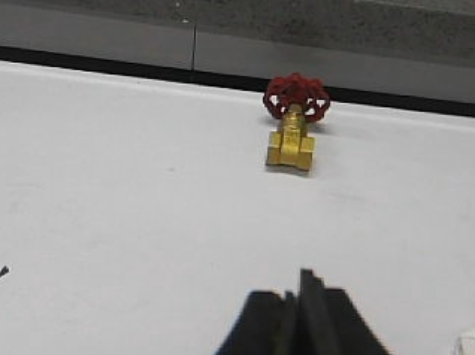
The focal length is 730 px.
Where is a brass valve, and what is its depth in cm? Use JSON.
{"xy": [290, 146], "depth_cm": 53.0}
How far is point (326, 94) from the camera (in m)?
0.565
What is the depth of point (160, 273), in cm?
44.4
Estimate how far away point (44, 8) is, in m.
0.581
